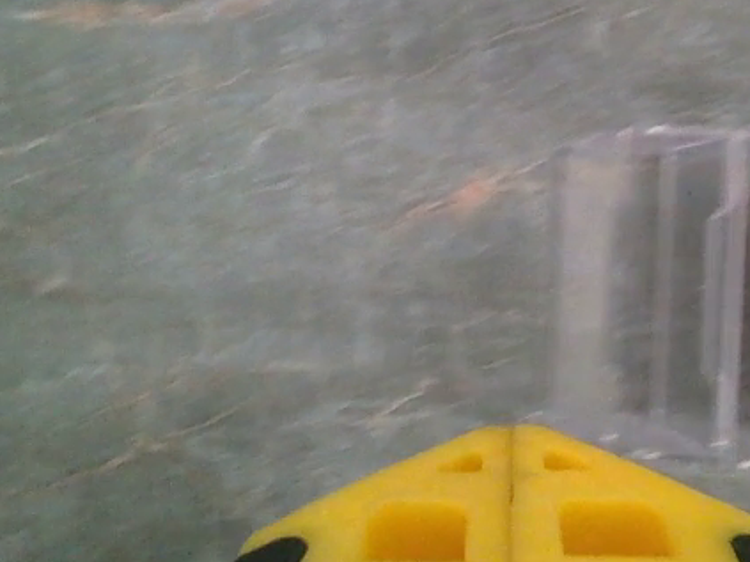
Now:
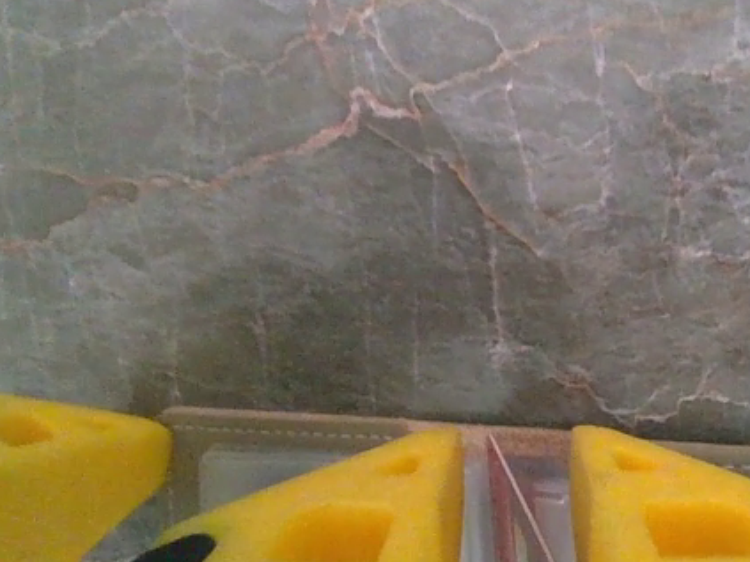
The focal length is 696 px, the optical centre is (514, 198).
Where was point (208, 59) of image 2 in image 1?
[46, 420]
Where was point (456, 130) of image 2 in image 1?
[191, 454]
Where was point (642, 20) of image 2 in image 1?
[282, 399]
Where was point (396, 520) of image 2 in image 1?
on the gripper
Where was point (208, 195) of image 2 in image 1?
[41, 498]
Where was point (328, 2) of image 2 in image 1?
[121, 390]
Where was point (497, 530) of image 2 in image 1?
out of view
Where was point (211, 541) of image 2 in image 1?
on the gripper
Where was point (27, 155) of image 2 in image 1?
out of view
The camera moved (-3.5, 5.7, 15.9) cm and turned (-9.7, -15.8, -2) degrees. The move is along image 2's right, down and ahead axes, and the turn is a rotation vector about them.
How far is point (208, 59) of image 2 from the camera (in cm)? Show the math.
Match in image 1: (46, 420)
Lens distortion: small
Without the rotation = (46, 420) rotated by (9.7, 15.8, 2) degrees = (293, 265)
Parallax in y = 265 - 59 = 206 px
Pixels from centre = 265 - 198 = 67 px
Depth = (focal length * move down - pixels from centre * move ahead) / parallax = (696 * 5.7 - 67 * 15.9) / 206 = (3967.2 - 1065.3) / 206 = 2901.9 / 206 = 14.1 cm
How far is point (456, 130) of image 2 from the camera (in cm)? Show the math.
Match in image 1: (191, 454)
Lens distortion: small
Without the rotation = (191, 454) rotated by (9.7, 15.8, 2) degrees = (406, 305)
Parallax in y = 305 - 130 = 175 px
Pixels from centre = 305 - 198 = 107 px
Depth = (focal length * move down - pixels from centre * move ahead) / parallax = (696 * 5.7 - 107 * 15.9) / 175 = (3967.2 - 1701.3) / 175 = 2265.9 / 175 = 12.9 cm
